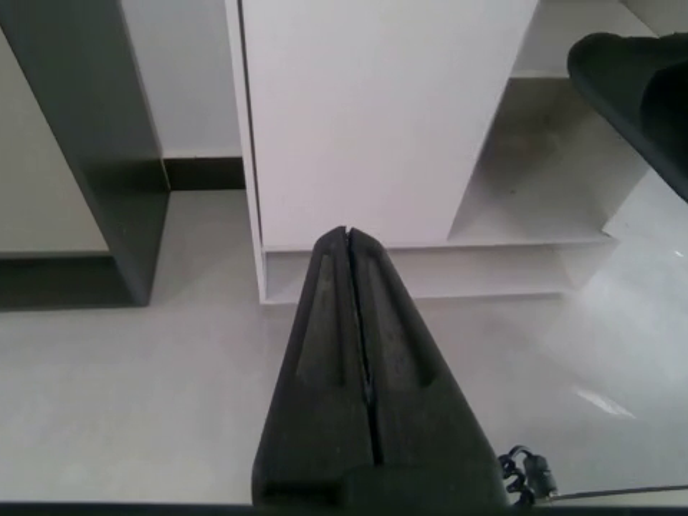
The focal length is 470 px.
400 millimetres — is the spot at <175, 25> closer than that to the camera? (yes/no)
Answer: no
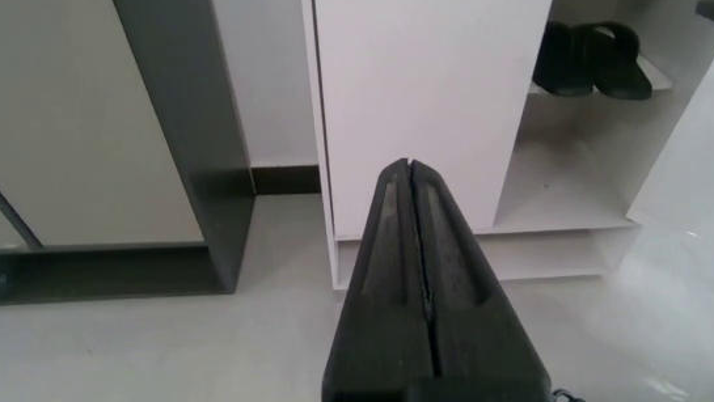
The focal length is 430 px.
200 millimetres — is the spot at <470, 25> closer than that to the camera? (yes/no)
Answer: no
